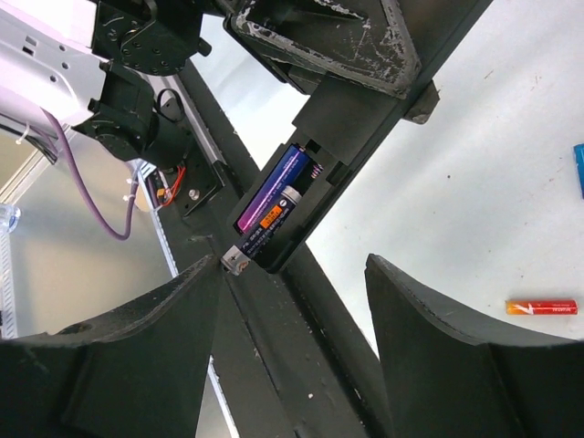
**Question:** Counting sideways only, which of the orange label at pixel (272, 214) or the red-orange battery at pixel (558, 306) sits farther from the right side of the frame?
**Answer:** The orange label.

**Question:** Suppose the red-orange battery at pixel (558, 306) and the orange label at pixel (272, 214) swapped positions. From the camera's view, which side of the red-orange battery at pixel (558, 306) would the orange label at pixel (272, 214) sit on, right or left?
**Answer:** Right.

